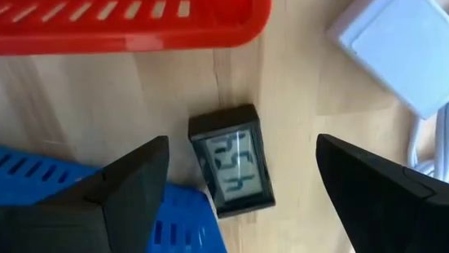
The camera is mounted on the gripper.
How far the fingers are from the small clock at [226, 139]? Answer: 24 mm.
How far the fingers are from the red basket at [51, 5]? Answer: 83 mm.
